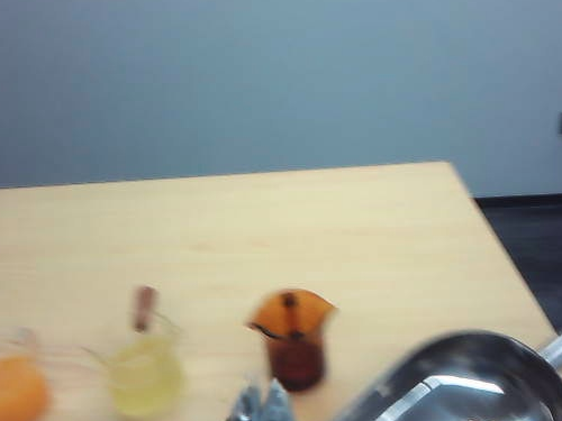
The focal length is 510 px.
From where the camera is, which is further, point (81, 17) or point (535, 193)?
point (535, 193)

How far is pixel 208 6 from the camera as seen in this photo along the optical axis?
161.7 cm

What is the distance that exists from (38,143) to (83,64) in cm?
36.8

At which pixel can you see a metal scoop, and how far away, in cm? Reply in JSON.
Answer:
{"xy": [458, 403], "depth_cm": 35.9}

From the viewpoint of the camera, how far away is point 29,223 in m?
0.701

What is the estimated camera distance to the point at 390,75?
174.5cm

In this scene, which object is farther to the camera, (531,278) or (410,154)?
(410,154)

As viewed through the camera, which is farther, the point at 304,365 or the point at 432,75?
the point at 432,75

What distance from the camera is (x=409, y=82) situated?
176.1 cm

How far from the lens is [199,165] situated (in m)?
1.915

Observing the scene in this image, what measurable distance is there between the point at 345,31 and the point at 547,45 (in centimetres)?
70.6

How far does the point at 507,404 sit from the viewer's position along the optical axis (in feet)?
1.144

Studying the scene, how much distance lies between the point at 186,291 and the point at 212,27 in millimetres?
1303

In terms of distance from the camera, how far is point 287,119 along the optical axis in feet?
5.967

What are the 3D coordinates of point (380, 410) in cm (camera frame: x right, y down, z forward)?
(7.1, 14.2, 36.5)

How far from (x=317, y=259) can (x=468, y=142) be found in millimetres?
1508

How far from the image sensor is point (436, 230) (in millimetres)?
600

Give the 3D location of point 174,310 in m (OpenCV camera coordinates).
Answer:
(-0.105, 0.099, 0.519)
